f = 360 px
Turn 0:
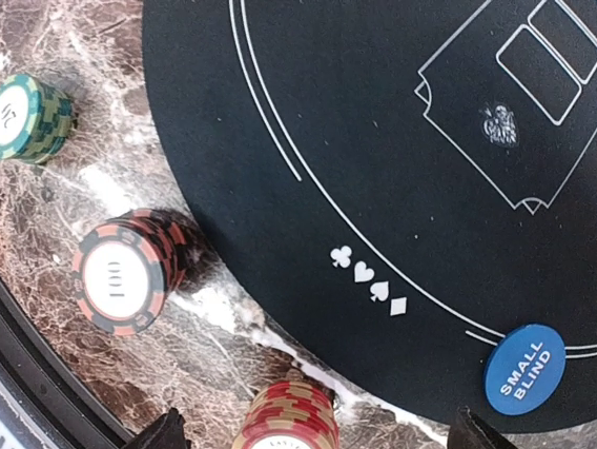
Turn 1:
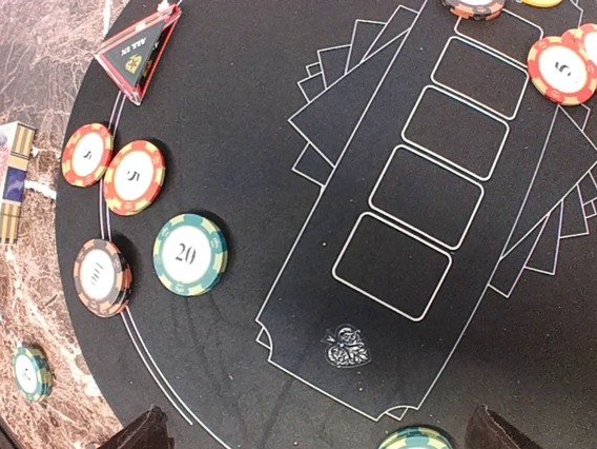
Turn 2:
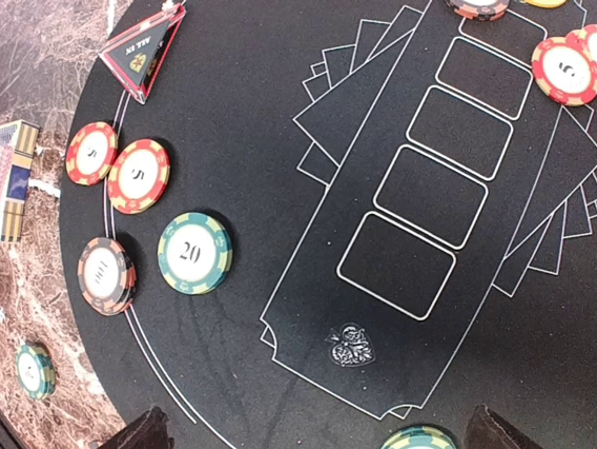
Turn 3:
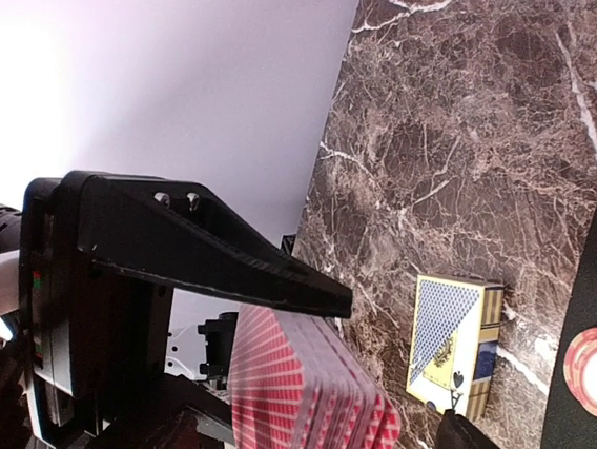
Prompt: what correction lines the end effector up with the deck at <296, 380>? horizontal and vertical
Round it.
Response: Left by 0 centimetres, up by 3 centimetres

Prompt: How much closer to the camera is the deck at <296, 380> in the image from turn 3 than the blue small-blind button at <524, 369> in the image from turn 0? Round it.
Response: 8 centimetres

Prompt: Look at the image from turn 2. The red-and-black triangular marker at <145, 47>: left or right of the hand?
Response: Left

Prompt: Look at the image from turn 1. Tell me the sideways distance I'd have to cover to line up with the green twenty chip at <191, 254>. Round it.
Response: Left by 6 centimetres

